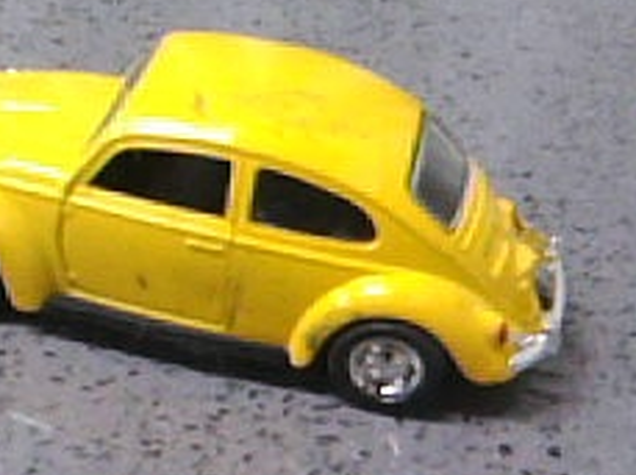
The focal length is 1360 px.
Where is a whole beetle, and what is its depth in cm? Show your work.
Location: (226, 218)
Opposite edges: (203, 331), (267, 41)
Apparent size = √((267 - 203)² + (331 - 41)²) = 297 px
True size ≈ 4.7 cm
Distance = focal length · true size / apparent size = 1360 · 4.7 / 297 = 21.5 cm
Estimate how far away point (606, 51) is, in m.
0.32
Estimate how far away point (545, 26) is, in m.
0.33
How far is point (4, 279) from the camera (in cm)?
21.0
